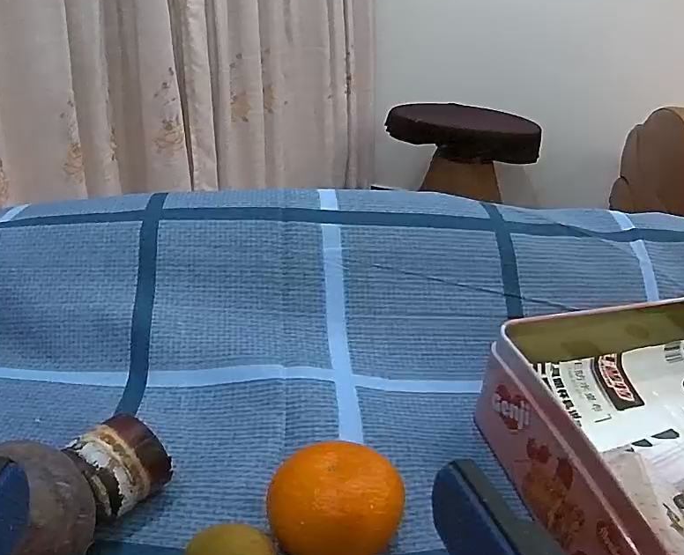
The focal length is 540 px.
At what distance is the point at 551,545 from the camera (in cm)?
8.1

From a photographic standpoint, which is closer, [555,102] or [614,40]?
[614,40]

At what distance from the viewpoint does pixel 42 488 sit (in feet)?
0.453

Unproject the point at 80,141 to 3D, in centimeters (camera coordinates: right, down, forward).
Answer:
(-58.8, -32.6, 112.1)

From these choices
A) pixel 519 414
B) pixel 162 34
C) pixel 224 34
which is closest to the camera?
pixel 519 414

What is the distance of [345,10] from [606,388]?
7.174 feet

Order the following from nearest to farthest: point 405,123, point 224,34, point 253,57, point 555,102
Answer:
point 224,34 → point 253,57 → point 405,123 → point 555,102

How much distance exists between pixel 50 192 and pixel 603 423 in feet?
3.779

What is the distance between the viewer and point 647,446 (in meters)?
0.230

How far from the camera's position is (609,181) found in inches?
91.21

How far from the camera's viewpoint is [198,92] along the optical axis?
137.8 cm

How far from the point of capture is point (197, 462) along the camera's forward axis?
0.210 m

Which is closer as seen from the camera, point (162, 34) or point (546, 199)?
point (162, 34)

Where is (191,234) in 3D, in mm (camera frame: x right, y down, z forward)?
(-85, -25, 301)

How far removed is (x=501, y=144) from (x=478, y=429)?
1.870m

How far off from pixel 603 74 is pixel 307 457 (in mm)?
2495

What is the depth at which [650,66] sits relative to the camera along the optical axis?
6.594 feet

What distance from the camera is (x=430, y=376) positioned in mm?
273

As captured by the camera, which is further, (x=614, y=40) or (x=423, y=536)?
(x=614, y=40)

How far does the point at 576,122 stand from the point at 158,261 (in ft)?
7.961

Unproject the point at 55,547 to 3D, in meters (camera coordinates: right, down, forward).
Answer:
(-0.084, 0.083, 0.134)

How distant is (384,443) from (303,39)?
1973 mm

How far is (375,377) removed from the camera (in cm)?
26.7
